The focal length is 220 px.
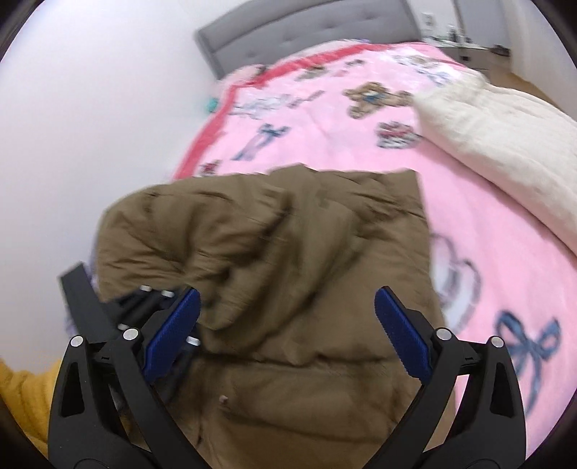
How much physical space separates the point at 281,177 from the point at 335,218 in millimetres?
94

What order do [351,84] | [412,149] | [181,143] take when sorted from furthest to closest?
[181,143] → [351,84] → [412,149]

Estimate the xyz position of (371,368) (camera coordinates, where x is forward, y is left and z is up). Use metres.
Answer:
(0.142, -0.068, -0.115)

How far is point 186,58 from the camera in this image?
106.0cm

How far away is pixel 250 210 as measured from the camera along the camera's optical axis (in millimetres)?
209

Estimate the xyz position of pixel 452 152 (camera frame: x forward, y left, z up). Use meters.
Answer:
(0.264, -0.263, 0.120)

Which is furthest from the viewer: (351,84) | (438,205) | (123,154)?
(123,154)

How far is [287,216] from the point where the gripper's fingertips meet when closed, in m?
0.10

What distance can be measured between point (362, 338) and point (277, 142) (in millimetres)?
514

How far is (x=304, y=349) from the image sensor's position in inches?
7.39

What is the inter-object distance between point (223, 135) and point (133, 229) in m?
0.64

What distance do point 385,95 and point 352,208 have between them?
19.38 inches

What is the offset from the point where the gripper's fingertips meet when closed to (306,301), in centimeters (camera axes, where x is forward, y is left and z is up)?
(7.3, -1.7, -3.4)

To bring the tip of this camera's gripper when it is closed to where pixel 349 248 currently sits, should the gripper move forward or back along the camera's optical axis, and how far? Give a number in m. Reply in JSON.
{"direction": "forward", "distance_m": 0.065}

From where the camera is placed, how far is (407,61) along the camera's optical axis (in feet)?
1.98

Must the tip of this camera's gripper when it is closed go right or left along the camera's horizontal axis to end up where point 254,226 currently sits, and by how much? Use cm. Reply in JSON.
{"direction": "left", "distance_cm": 3.1}

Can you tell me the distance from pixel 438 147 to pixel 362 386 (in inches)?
15.51

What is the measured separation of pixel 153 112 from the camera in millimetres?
874

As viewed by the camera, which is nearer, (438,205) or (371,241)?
(371,241)

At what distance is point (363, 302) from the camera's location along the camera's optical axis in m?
0.17

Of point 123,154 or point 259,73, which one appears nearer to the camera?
point 123,154

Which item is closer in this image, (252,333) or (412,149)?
(252,333)

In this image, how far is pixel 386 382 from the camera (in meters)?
0.13

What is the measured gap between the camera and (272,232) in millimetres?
208

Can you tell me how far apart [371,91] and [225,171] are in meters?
0.49

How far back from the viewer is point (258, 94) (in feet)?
3.13

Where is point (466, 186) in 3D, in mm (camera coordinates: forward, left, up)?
(255, -278, 64)
